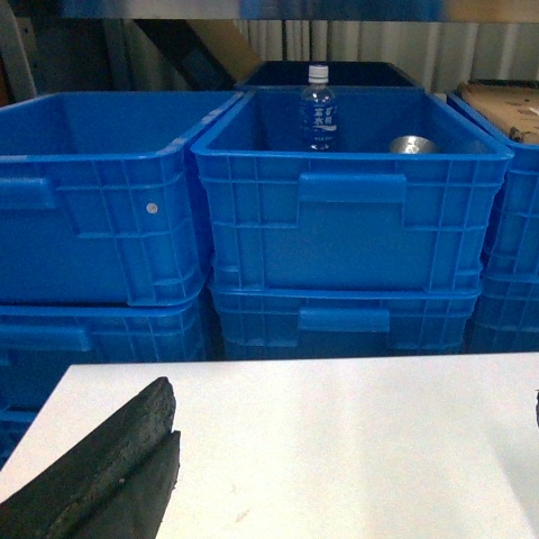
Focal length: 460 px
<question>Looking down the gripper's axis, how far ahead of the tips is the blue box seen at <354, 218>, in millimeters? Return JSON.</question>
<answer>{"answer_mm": 356}</answer>
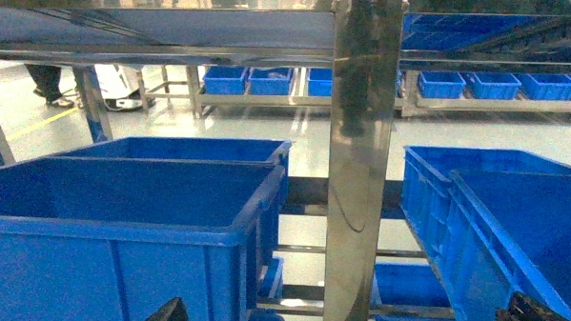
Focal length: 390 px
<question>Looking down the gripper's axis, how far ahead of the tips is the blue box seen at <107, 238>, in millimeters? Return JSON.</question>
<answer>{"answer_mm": 248}</answer>
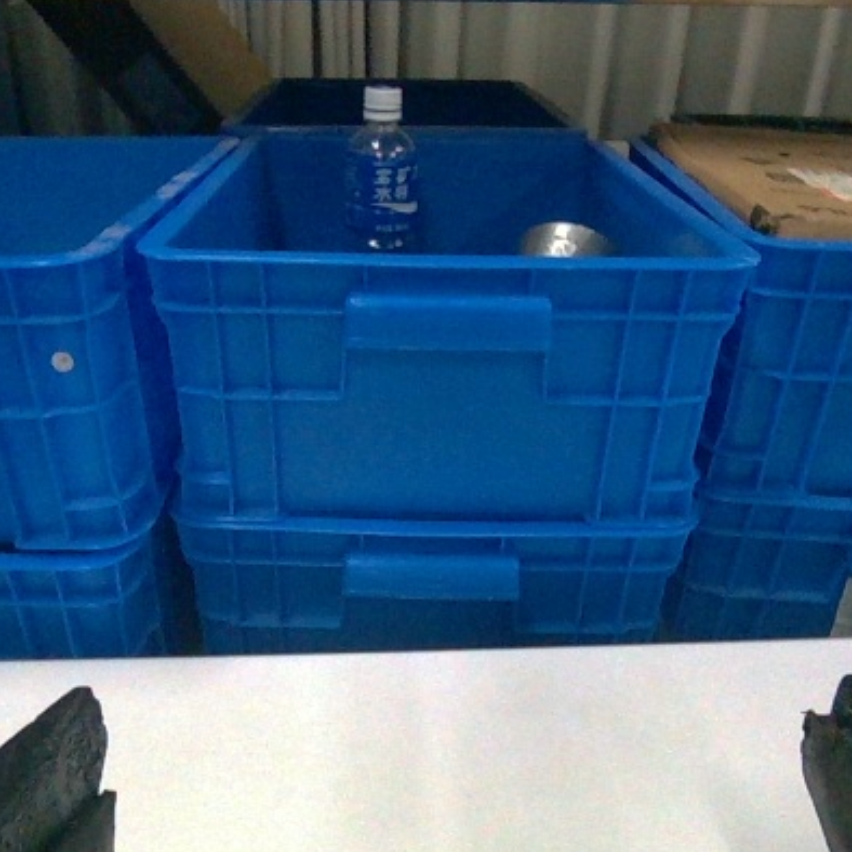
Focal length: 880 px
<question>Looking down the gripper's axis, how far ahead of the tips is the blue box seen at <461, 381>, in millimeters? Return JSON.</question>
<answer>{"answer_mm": 356}</answer>
